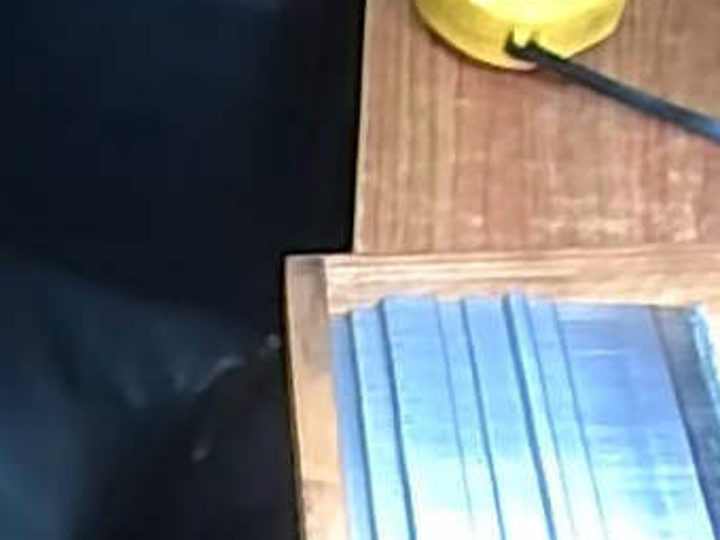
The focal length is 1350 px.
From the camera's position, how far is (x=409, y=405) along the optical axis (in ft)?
1.265

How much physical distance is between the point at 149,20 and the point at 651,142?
44.6cm

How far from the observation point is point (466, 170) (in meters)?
0.469

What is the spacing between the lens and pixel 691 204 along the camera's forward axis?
46.4cm

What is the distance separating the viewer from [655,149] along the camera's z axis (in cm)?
48.2

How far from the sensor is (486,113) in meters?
0.489

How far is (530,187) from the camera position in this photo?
1.527 feet

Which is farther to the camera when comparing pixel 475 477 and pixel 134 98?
pixel 134 98

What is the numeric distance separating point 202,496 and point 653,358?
52.4 cm

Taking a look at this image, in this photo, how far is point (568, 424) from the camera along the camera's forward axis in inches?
15.34

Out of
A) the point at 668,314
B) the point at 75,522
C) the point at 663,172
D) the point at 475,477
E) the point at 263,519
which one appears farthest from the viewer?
the point at 263,519

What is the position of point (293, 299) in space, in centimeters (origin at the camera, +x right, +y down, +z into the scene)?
(-2.0, 0.9, 40.0)

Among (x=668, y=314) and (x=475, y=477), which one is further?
(x=668, y=314)

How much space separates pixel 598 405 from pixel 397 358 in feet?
0.200

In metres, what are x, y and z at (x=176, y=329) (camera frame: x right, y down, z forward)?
(-0.120, 0.039, 0.883)

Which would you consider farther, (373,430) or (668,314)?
(668,314)

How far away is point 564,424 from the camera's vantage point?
38.9 centimetres

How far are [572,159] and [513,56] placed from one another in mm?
44

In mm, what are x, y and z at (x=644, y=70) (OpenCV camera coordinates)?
(104, -73, 505)

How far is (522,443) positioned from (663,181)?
13.4 cm

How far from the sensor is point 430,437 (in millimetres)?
380

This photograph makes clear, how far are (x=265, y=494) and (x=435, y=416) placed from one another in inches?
29.45

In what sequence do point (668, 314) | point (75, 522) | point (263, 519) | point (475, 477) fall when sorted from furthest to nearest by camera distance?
point (263, 519) → point (75, 522) → point (668, 314) → point (475, 477)
